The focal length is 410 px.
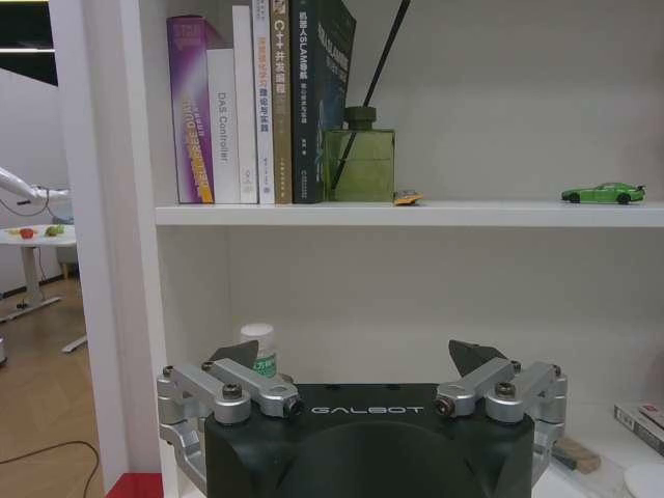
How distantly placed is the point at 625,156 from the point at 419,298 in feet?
1.242

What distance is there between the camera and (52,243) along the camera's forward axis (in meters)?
2.715

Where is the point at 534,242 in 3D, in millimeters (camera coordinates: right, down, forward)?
(317, -20, 644)

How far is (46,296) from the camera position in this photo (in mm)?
3895

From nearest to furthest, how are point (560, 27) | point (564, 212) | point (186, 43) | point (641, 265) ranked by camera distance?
point (564, 212), point (186, 43), point (560, 27), point (641, 265)

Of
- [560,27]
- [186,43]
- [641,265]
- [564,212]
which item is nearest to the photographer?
[564,212]

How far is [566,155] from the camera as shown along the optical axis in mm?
619

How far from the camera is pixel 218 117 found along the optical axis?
0.455 metres

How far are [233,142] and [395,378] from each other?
0.452 metres

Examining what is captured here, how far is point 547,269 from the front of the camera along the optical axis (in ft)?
2.135

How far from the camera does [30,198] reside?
2416mm

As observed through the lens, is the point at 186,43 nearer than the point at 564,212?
No

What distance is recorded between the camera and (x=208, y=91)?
45.1cm

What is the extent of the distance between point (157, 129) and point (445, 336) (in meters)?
0.519

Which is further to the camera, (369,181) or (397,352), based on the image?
(397,352)

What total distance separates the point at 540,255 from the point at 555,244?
2.9cm

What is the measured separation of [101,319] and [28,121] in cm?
433.2

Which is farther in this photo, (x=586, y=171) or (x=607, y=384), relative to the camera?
(x=607, y=384)

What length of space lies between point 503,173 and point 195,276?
47.8 centimetres

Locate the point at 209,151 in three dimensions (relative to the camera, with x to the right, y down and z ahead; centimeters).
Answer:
(-14.3, -11.7, 46.3)

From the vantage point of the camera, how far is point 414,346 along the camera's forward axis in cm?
68.4

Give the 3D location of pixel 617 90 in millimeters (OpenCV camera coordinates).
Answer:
(418, -243, 598)

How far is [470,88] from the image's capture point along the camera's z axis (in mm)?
607
